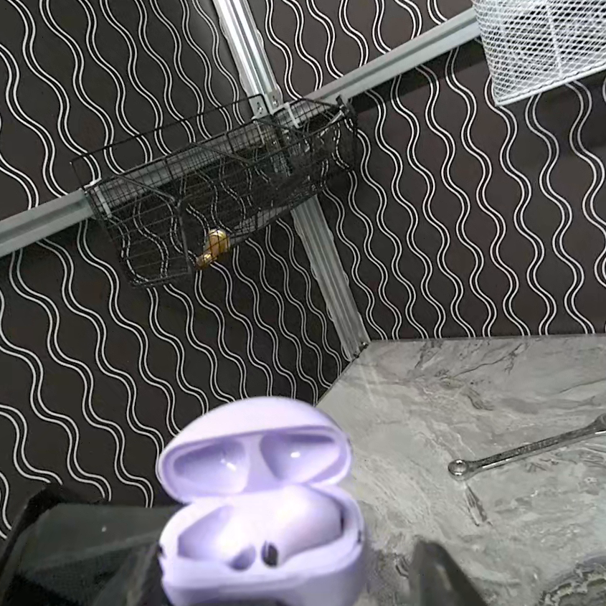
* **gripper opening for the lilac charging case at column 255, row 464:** 4.4cm
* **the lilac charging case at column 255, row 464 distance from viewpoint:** 11.5cm
